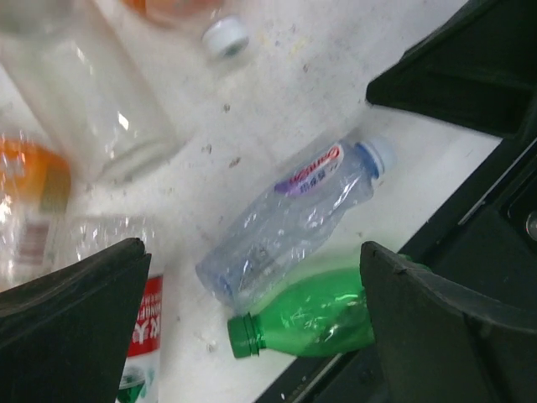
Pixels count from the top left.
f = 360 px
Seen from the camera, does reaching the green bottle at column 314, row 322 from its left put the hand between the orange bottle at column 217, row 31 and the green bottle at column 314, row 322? Yes
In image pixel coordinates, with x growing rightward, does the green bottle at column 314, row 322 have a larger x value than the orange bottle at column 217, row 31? Yes
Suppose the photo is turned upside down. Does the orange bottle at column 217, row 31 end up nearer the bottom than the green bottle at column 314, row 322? Yes
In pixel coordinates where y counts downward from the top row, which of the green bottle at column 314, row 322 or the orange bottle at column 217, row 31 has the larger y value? The green bottle
